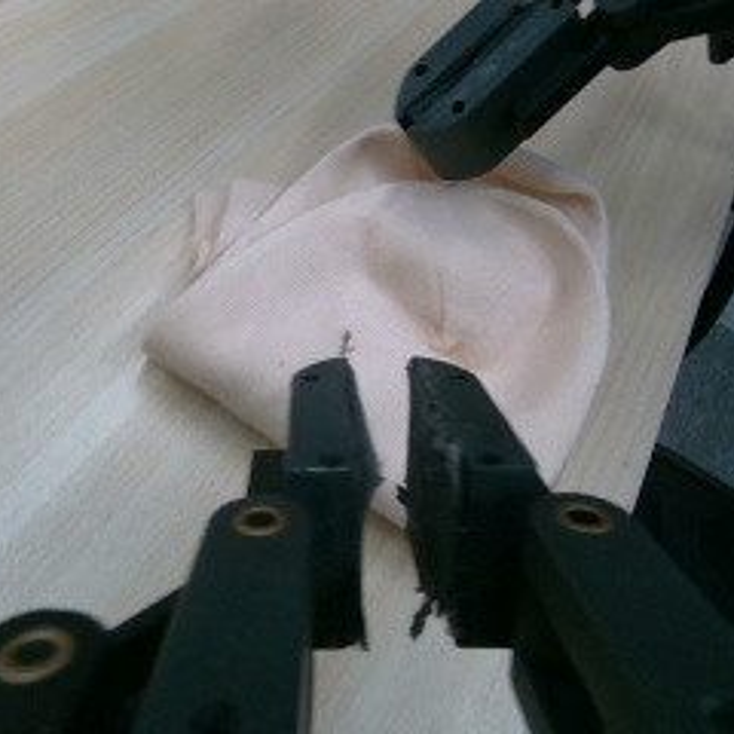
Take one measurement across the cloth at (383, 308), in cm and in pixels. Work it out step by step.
Real size ~ 10.4 cm
Opposite edges: (193, 242), (597, 383)
Size in pixels = sqrt((597 - 193)**2 + (383 - 242)**2) = 428 px
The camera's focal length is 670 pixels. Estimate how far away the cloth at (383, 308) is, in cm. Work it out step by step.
Distance = focal length * real size / size in pixels = 670 * 10.4 / 428 = 16.3 cm
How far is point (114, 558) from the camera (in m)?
0.128
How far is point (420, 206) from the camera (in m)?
0.162
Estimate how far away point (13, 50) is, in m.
0.189
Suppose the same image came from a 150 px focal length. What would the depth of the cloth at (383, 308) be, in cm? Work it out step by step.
Distance = focal length * real size / size in pixels = 150 * 10.4 / 428 = 3.6 cm
